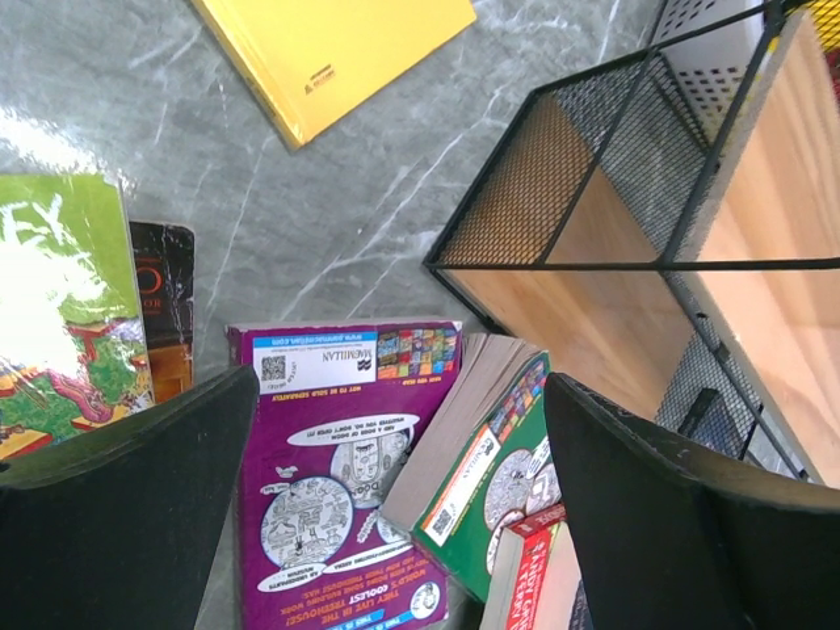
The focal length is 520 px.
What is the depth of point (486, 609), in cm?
33.6
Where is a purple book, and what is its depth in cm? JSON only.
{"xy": [351, 393], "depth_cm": 27.9}
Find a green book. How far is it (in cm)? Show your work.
Pixel: (500, 478)
Endpoints: (436, 560), (549, 368)
Size in pixels = √((549 - 436)² + (560 - 368)²) = 223 px
Real size ≈ 13.2 cm
Distance from the camera = focal length × real size / size in pixels = 520 × 13.2 / 223 = 30.8 cm
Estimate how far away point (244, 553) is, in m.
0.26
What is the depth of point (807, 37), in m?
0.24
